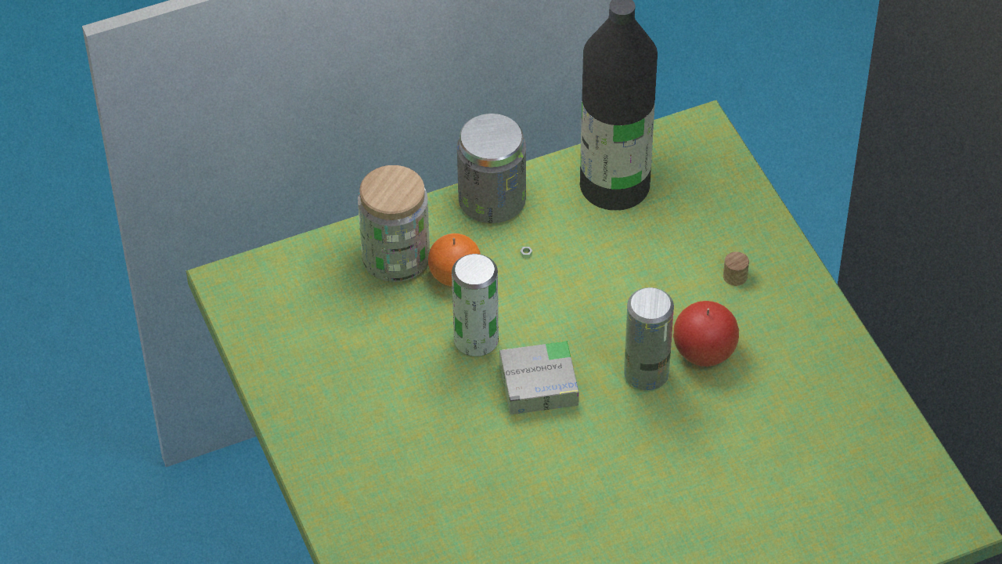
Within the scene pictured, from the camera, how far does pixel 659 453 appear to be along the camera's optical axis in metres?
2.983

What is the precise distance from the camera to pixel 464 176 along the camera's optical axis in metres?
3.154

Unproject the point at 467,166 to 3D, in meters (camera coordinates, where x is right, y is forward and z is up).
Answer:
(-0.040, 3.133, 0.139)

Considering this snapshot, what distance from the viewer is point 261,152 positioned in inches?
140.27

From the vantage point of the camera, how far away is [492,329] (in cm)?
304.4

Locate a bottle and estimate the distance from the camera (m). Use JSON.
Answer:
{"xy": [618, 111], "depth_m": 3.079}

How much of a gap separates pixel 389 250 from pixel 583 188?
0.918 ft

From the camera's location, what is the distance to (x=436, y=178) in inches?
147.87

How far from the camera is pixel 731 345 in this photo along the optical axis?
9.925 feet

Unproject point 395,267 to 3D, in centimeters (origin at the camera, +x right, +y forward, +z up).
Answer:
(-12.6, 311.8, 1.7)

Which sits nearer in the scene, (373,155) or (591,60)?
(591,60)

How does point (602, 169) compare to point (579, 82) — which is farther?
point (579, 82)

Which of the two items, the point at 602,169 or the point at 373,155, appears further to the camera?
the point at 373,155

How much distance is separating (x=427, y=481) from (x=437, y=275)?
11.04 inches

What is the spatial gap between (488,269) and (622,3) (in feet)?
1.135

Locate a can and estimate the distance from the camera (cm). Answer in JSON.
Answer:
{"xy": [475, 305], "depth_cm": 299.4}

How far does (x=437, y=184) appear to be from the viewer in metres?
3.766

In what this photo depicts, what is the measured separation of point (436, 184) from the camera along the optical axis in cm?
376.5

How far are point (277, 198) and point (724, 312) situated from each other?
0.857 m
